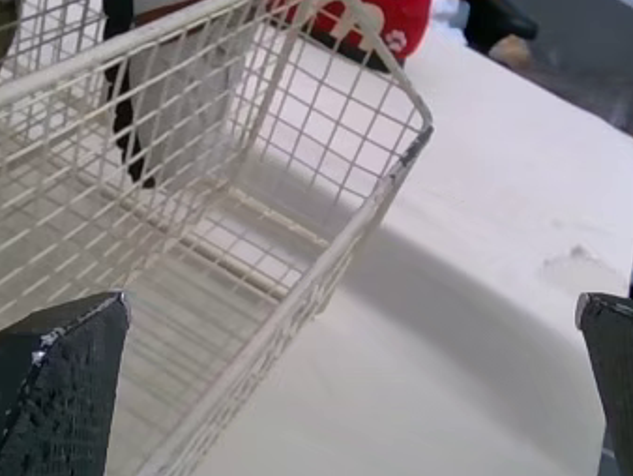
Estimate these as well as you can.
What's the z-distance of point x=547, y=208 from the camera? Roughly is fine. Tell me briefly.
526 mm.

Please give distance of point x=150, y=15 from point x=68, y=169. Roughly is fine. Answer in a sentence.
That's roughly 135 mm.

Which of the two, point x=128, y=10 or point x=55, y=424, is further from the camera? Answer in a sentence.
Point x=128, y=10 is further.

For this image, is the camera closer to point x=150, y=15 or not, when compared with point x=68, y=169? True or false?
true

distance from camera to point x=412, y=325? Roughly is fine. Answer in a sentence.
The depth is 371 mm.

Estimate depth: point x=504, y=435. Roughly is fine. Tell me briefly.
Roughly 336 mm from the viewpoint.

What's the spatial distance between point x=504, y=435 and point x=547, y=208? Roughly is fine. Tell me briefly.
Estimated: 232 mm.

How much distance lies between point x=128, y=10 and point x=412, y=325, point to point? Roughly is fine. Tell me briefly.
Close to 211 mm.

